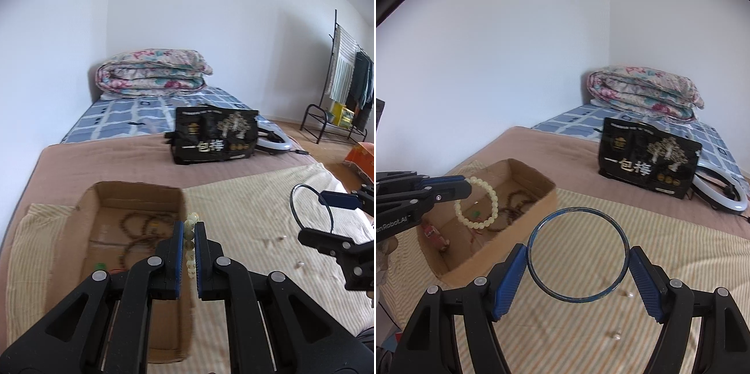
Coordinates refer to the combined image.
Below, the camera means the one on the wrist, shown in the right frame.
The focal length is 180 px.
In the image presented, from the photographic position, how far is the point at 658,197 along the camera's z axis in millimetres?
375

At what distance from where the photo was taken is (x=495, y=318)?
5.7cm

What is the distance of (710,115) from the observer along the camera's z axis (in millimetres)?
1017

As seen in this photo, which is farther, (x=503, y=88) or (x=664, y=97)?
(x=664, y=97)

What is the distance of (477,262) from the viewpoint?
21.8 centimetres

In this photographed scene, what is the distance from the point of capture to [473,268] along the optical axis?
218 mm

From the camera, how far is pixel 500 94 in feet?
1.930

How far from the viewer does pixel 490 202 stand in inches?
14.47

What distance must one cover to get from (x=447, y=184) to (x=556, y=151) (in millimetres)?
430

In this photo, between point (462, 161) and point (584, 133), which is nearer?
point (462, 161)

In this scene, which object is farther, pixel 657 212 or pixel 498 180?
pixel 498 180

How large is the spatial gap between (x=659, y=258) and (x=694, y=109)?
100.4 centimetres

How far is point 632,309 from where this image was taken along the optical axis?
0.191 m

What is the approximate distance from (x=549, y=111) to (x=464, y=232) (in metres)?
0.760

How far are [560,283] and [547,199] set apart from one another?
13.8 centimetres

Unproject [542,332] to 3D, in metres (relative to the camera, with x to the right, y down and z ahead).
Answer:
(-0.032, 0.192, 0.175)

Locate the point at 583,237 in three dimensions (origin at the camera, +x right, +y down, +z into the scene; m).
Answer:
(0.034, 0.088, 0.299)
